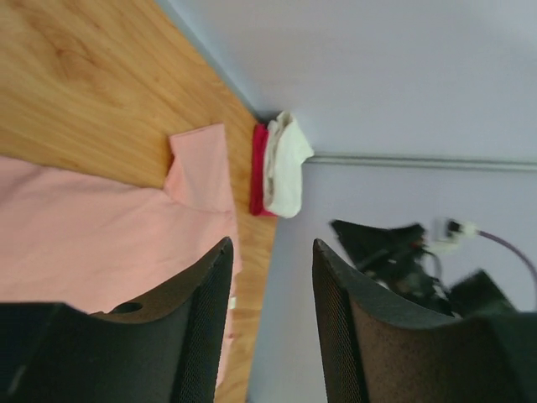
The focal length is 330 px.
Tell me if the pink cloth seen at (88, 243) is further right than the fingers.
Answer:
No.
